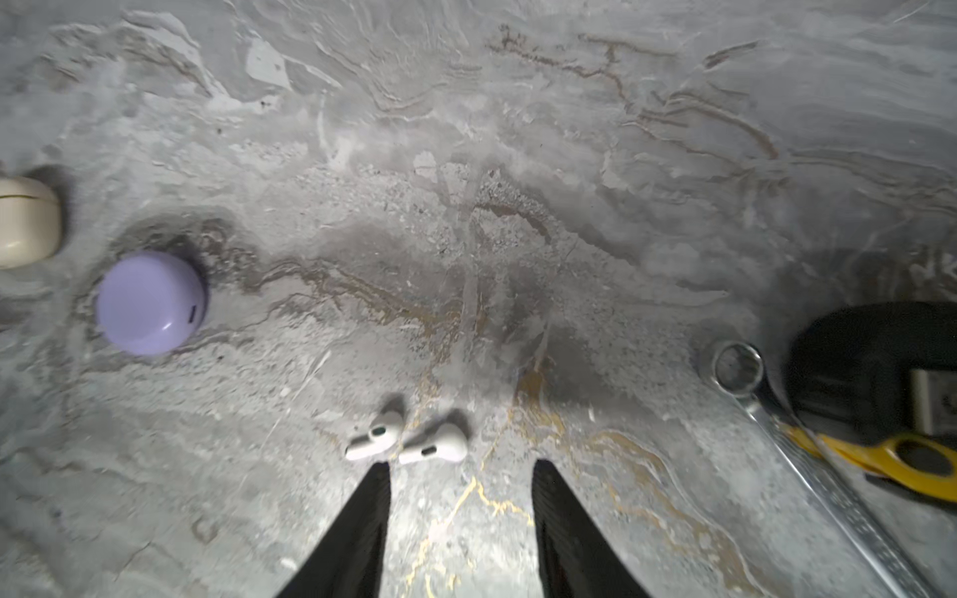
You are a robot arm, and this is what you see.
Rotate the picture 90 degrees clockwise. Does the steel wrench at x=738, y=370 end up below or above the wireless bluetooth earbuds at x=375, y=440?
below
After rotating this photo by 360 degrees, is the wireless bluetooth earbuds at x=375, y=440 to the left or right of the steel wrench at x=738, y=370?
left
